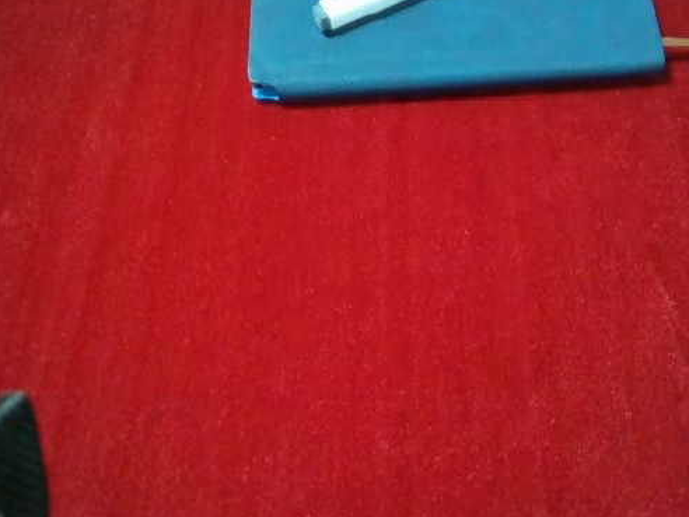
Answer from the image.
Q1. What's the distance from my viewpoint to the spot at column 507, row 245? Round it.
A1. about 39 centimetres

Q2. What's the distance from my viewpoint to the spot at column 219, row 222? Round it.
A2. about 41 centimetres

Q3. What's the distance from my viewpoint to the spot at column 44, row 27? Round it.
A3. about 48 centimetres

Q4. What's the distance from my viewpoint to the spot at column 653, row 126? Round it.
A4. about 42 centimetres

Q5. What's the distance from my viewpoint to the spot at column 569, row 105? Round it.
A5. about 43 centimetres

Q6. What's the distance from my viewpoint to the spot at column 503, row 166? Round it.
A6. about 41 centimetres

